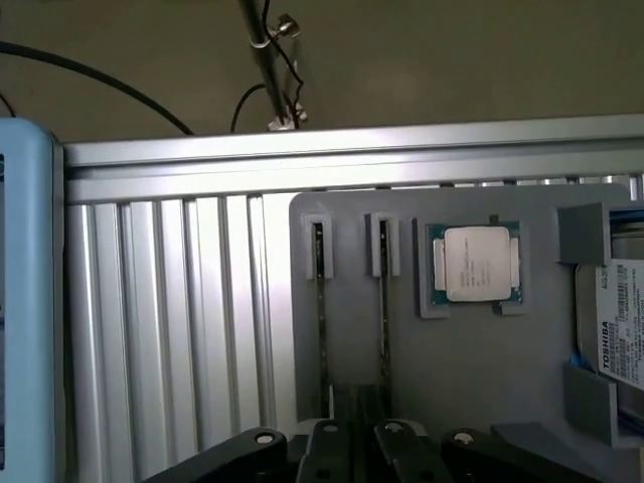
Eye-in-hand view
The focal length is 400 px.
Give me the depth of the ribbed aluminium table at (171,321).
Roughly 0.243m.

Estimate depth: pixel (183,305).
Roughly 0.243m.

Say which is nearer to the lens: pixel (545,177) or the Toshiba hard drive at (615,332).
The Toshiba hard drive at (615,332).

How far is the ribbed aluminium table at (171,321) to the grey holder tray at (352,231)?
Roughly 0.124m.

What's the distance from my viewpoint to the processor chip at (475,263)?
Roughly 0.224m.

